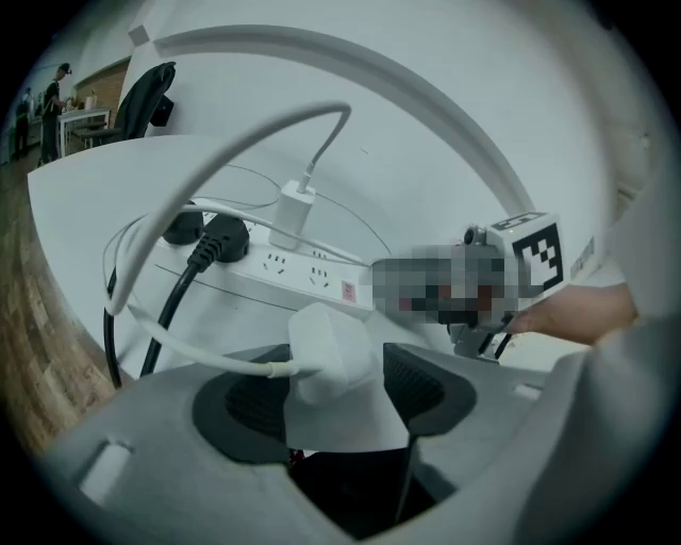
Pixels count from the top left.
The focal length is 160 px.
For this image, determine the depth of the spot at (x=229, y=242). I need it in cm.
Roughly 9.7 cm.
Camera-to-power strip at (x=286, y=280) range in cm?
Roughly 13.4 cm.
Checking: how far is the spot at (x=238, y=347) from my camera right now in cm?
Roughly 9.6 cm.
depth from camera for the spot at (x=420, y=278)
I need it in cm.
Roughly 14.8 cm.
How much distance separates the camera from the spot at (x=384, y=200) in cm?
Roughly 98.6 cm.
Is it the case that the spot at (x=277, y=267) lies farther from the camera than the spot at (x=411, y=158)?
No.
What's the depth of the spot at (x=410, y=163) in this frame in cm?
Roughly 83.4 cm.
